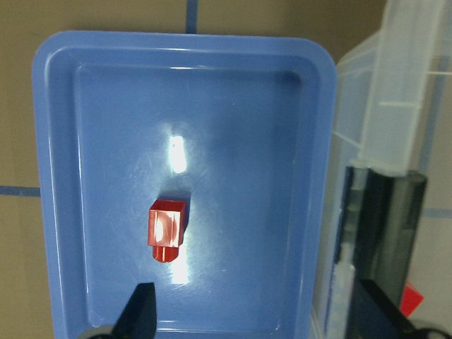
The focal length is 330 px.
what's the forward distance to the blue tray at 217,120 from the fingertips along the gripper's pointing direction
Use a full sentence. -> The gripper's remaining advance to be level with the blue tray at 217,120 is 169 mm.
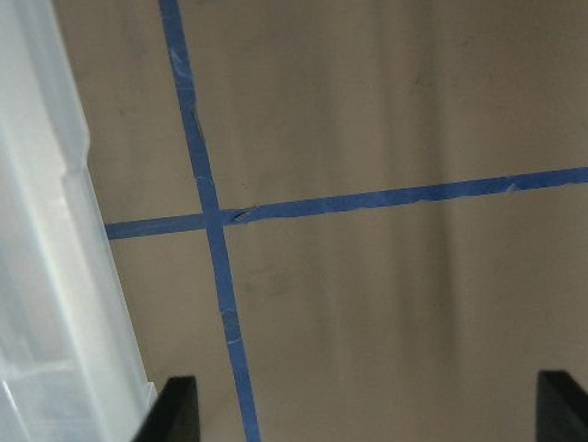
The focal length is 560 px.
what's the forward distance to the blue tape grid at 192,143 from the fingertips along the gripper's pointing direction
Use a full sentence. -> The gripper's remaining advance to be level with the blue tape grid at 192,143 is 157 mm.
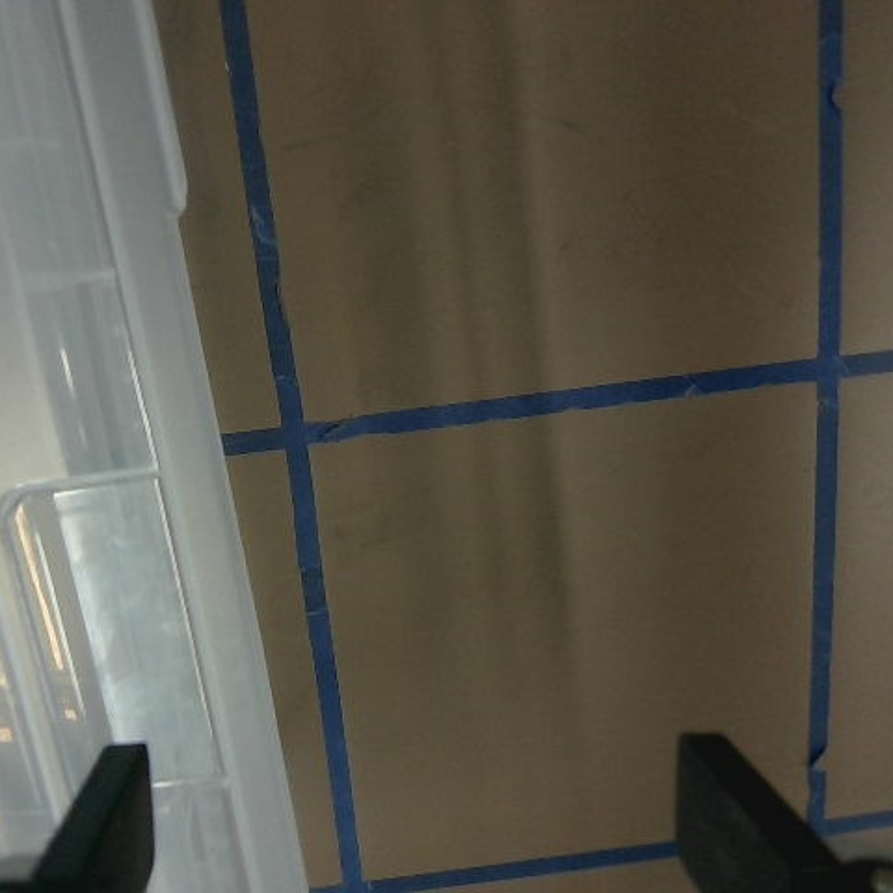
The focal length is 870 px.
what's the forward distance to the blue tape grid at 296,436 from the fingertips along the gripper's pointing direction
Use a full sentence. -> The gripper's remaining advance to be level with the blue tape grid at 296,436 is 225 mm.
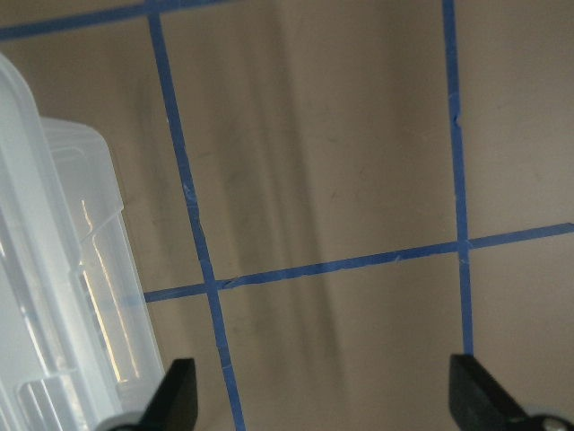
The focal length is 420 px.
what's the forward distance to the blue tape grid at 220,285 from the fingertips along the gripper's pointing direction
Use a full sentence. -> The gripper's remaining advance to be level with the blue tape grid at 220,285 is 225 mm.
